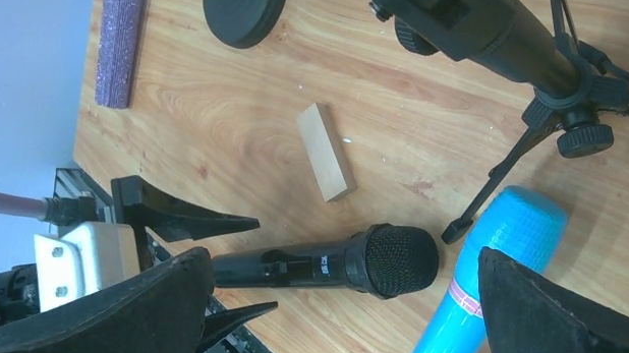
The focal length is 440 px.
Okay, and how long is the small wooden block in mm? Leave out the unit. Answer: 78
Is it the black mic at pixel (x=385, y=263) or the small wooden block that's farther from the camera? Answer: small wooden block
How far is the black mic at pixel (x=385, y=263) from the small wooden block at pixel (x=322, y=139) in mm? Leave out the unit. Answer: 120
